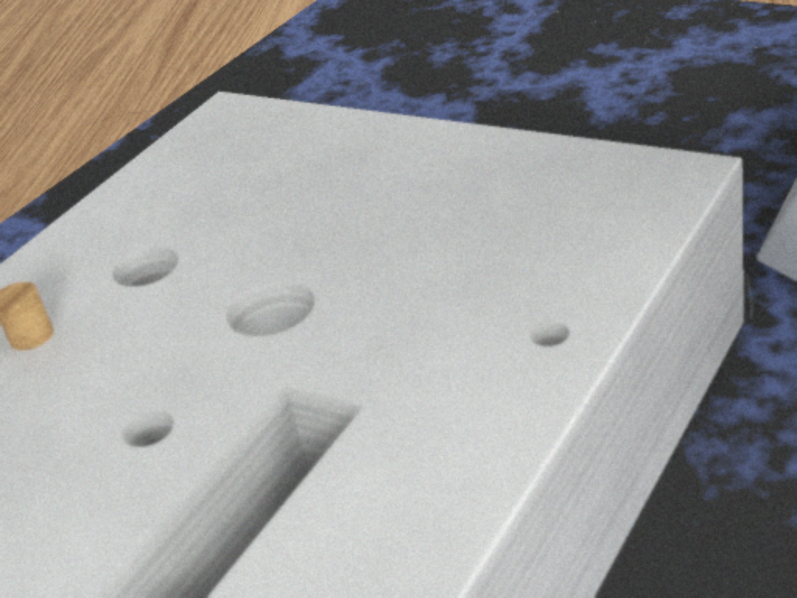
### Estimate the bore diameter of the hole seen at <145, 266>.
1.4 cm

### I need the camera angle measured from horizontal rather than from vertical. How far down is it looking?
35 degrees

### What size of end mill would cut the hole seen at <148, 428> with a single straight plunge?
0.9 cm

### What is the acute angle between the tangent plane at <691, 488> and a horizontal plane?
0 degrees

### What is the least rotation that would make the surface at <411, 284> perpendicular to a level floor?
90 degrees

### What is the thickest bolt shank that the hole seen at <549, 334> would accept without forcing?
0.7 cm

